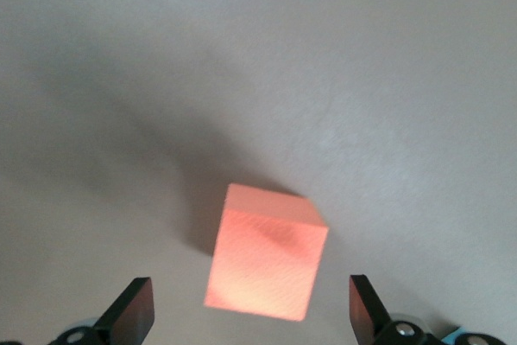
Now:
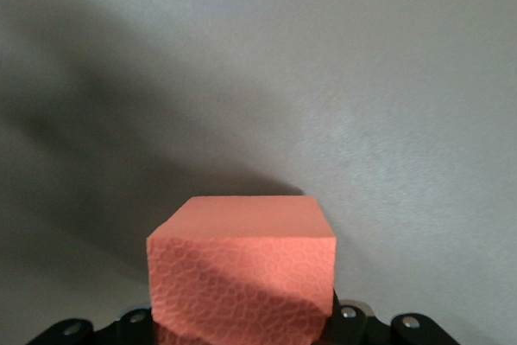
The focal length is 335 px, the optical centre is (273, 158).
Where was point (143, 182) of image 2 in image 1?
[185, 168]
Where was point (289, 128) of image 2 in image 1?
[291, 139]
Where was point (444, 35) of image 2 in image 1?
[405, 84]
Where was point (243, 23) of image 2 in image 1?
[266, 63]
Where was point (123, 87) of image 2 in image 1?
[177, 101]
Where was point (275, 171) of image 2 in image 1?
[279, 169]
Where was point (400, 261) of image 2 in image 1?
[360, 238]
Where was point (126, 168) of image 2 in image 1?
[174, 158]
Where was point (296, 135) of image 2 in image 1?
[296, 144]
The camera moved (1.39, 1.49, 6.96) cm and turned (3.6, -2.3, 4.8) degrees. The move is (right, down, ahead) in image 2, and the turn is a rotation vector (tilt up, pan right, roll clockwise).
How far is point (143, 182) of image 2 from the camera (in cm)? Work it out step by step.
Same point in image 1: (185, 168)
Lens distortion: small
With the camera's turn undone = (185, 168) rotated by (-3.6, 2.3, -4.8) degrees = (201, 196)
Parallax in x = 201 - 143 = 58 px
Pixels from centre = 201 - 273 = -72 px
Depth = (focal length × move right - pixels from centre × move ahead) / parallax = (335 × 1.39 - (-72) × 6.96) / 58 = (465.65 - (-501.12)) / 58 = 966.77 / 58 = 16.7 cm
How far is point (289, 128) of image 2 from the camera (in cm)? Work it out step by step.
Same point in image 1: (291, 139)
Lens distortion: small
With the camera's turn undone = (291, 139) rotated by (-3.6, 2.3, -4.8) degrees = (304, 158)
Parallax in y = 158 - 128 = 30 px
Pixels from centre = 158 - 158 = 0 px
Depth = (focal length × move down - pixels from centre × move ahead) / parallax = (335 × 1.49 - 0 × 6.96) / 30 = (499.15 - 0) / 30 = 499.15 / 30 = 16.6 cm
